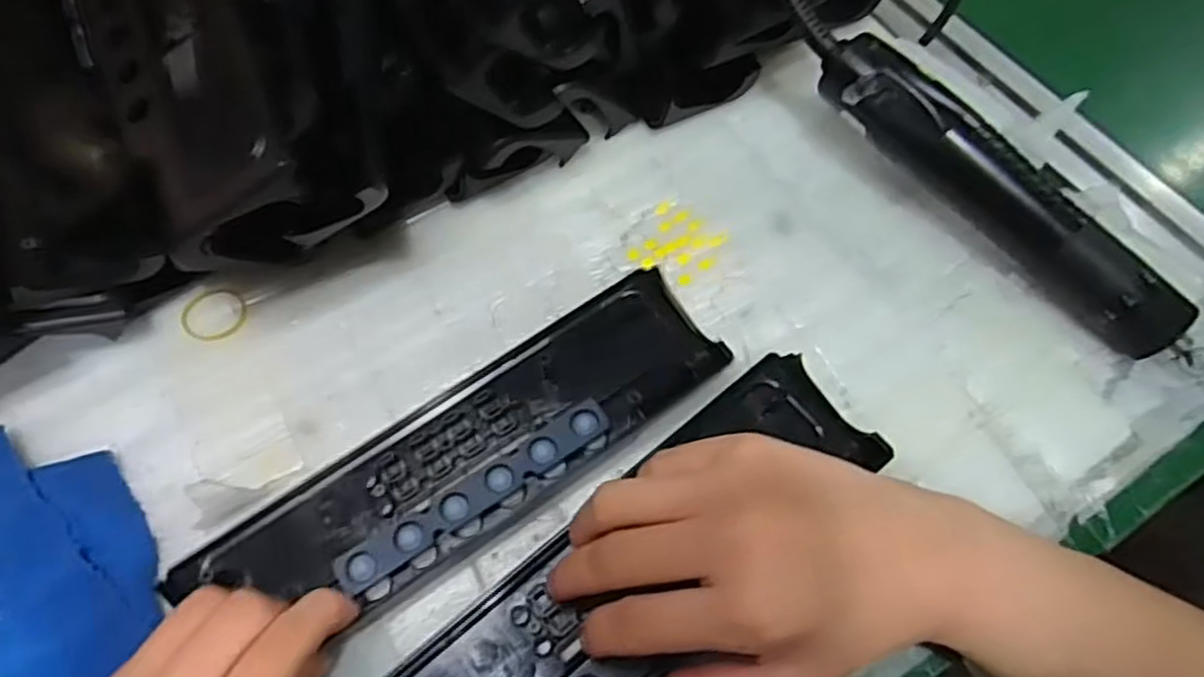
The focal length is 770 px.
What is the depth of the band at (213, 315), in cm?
37.9
